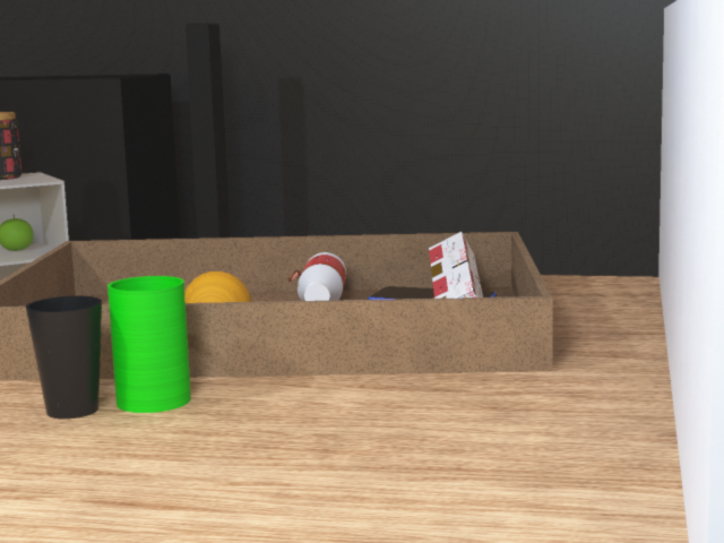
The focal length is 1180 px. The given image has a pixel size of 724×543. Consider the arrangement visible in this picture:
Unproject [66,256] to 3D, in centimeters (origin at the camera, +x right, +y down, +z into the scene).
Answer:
(-38.6, -2.0, 154.9)

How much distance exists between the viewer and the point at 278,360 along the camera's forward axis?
118.5 cm

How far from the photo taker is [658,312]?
55.29 inches

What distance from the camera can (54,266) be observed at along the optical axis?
4.920 feet

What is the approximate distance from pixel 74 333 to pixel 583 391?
470 mm

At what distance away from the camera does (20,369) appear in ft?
3.933

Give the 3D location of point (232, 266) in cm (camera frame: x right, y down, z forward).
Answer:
(-17.2, -0.7, 156.9)

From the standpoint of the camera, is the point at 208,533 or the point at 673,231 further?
the point at 673,231

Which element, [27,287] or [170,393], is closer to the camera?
[170,393]

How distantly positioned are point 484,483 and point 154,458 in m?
0.272

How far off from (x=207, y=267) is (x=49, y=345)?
527 mm

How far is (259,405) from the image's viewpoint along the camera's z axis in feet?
3.593

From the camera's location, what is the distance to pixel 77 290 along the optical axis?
1585 mm

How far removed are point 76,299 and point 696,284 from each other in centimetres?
60.3

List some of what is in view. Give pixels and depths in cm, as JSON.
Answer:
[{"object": "cup", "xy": [67, 353], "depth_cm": 105.6}, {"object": "box", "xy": [454, 269], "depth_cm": 139.1}, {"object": "bottle", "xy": [322, 278], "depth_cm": 142.7}, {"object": "mug", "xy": [149, 343], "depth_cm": 107.1}]

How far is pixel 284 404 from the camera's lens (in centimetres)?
109.6

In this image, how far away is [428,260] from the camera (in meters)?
1.556
